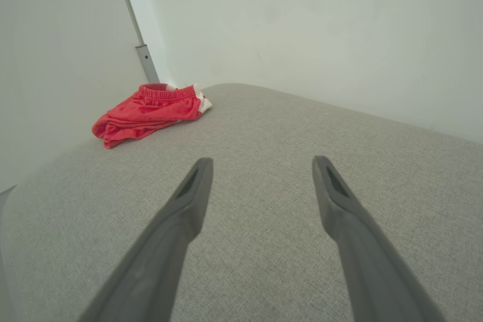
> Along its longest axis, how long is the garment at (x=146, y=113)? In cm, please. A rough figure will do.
Around 20 cm, longest side.
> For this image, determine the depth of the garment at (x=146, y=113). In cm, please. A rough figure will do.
Depth: 41 cm.
